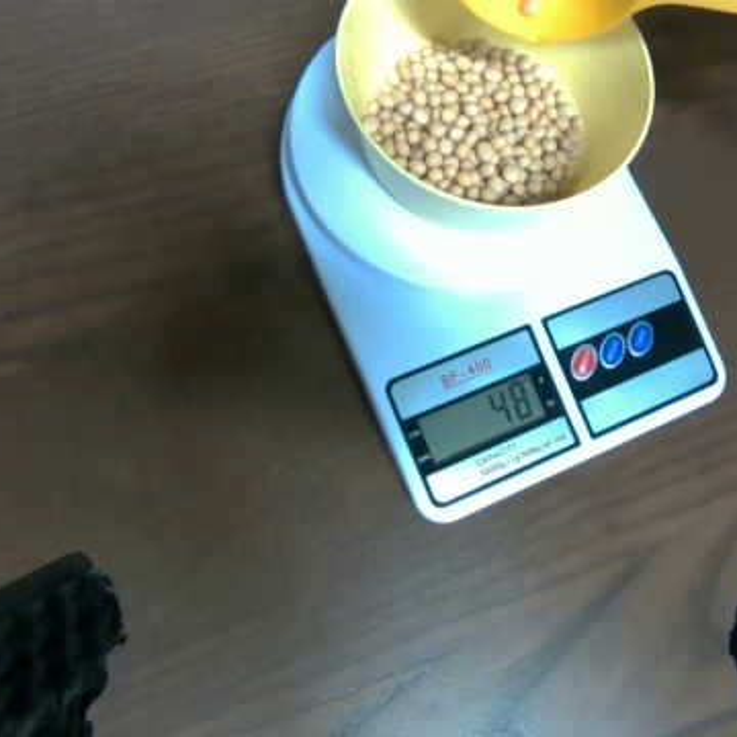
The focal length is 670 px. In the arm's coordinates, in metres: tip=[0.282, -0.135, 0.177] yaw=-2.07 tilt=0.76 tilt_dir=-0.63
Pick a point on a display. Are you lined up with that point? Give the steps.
Display: pixel (504, 408)
Spot straight below the gripper: (371, 582)
Error right in the image: about 0.052 m
Error up in the image: about 0.070 m
Image right, in the arm's axes = (cos(yaw), sin(yaw)) = (cos(-2.07), sin(-2.07)) = (-0.479, -0.878)
Image up, in the arm's axes = (-sin(yaw), cos(yaw)) = (0.878, -0.479)
Move = error right * image right + error up * image up = 0.052 * (-0.479, -0.878) + 0.070 * (0.878, -0.479) = (0.037, -0.079) m
Target = tip + move = (0.282, -0.135) + (0.037, -0.079) = (0.319, -0.214) m
Distance to move = sqrt(0.037^2 + (-0.079)^2) = 0.087 m
Lined up (within 0.02 m)? 0.087 >= 0.02, so no
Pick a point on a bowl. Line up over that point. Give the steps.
Bowl: pixel (600, 64)
Spot straight below the gripper: (371, 582)
Error right in the image: about 0.083 m
Error up in the image: about 0.203 m
Image right, in the arm's axes = (cos(yaw), sin(yaw)) = (cos(-2.07), sin(-2.07)) = (-0.479, -0.878)
Image up, in the arm's axes = (-sin(yaw), cos(yaw)) = (0.878, -0.479)
Move = error right * image right + error up * image up = 0.083 * (-0.479, -0.878) + 0.203 * (0.878, -0.479) = (0.138, -0.170) m
Target = tip + move = (0.282, -0.135) + (0.138, -0.170) = (0.420, -0.305) m
Distance to move = sqrt(0.138^2 + (-0.170)^2) = 0.219 m
Already lined up (within 0.02 m)? 0.219 >= 0.02, so no
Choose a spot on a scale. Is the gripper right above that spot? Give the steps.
Scale: pixel (529, 336)
Spot straight below the gripper: (371, 582)
Error right in the image: about 0.061 m
Error up in the image: about 0.101 m
Image right, in the arm's axes = (cos(yaw), sin(yaw)) = (cos(-2.07), sin(-2.07)) = (-0.479, -0.878)
Image up, in the arm's axes = (-sin(yaw), cos(yaw)) = (0.878, -0.479)
Move = error right * image right + error up * image up = 0.061 * (-0.479, -0.878) + 0.101 * (0.878, -0.479) = (0.059, -0.102) m
Target = tip + move = (0.282, -0.135) + (0.059, -0.102) = (0.341, -0.237) m
Distance to move = sqrt(0.059^2 + (-0.102)^2) = 0.118 m
Lined up (within 0.02 m)? 0.118 >= 0.02, so no
